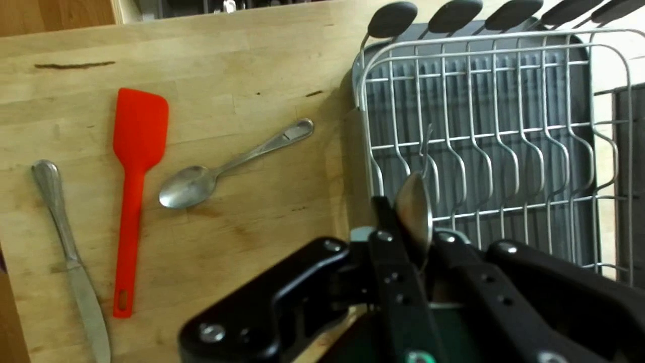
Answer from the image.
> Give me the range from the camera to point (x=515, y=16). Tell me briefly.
0.351 m, roughly.
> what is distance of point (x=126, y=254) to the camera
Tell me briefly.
Close to 0.423 m.
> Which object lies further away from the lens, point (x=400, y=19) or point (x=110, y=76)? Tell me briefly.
Point (x=110, y=76), I'd say.
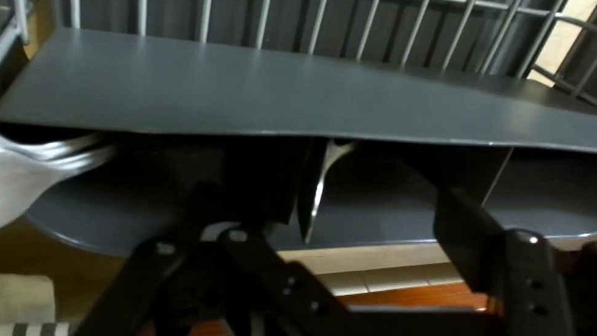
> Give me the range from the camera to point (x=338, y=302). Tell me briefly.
0.090 m, roughly.
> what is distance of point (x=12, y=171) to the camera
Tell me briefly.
Close to 0.123 m.
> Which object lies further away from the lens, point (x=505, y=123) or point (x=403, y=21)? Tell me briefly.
Point (x=403, y=21), I'd say.
